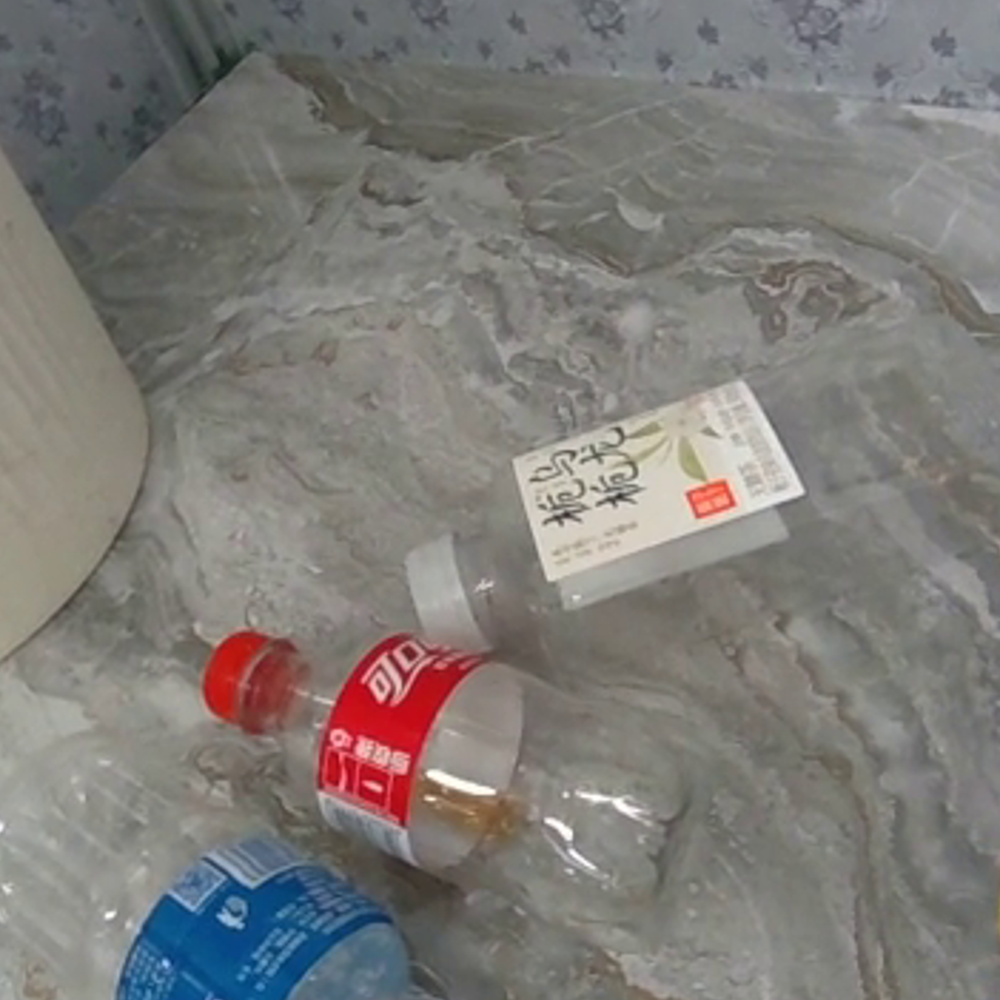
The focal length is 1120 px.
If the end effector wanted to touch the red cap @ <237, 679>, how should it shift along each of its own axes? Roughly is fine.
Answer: In the gripper frame, the offset from the fingertips to the red cap @ <237, 679> is 7 cm left, 14 cm down and 21 cm forward.
